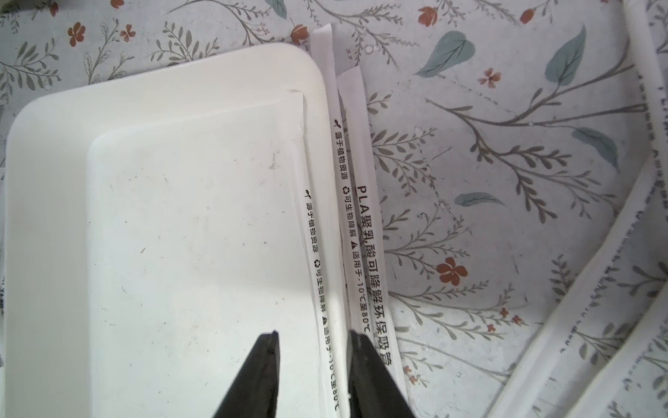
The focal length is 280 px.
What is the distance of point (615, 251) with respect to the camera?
15.0cm

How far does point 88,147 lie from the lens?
182mm

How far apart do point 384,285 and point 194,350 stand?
0.121 m

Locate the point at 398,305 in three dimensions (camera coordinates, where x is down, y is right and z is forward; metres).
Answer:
(0.050, 0.035, 0.162)

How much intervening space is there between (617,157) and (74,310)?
0.326 m

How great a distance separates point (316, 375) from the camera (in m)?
0.163

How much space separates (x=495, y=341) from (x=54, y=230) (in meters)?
0.270

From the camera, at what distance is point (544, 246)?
15.6cm

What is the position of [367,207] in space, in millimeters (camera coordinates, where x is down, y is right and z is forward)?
(-1, 19, 165)

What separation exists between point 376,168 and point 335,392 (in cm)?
11.9

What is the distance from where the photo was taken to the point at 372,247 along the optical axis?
164mm

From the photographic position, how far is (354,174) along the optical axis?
0.166 meters

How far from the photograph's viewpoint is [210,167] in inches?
6.83

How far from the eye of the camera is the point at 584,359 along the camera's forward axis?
15.4cm

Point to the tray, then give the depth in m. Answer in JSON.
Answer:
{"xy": [46, 230], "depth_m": 0.163}
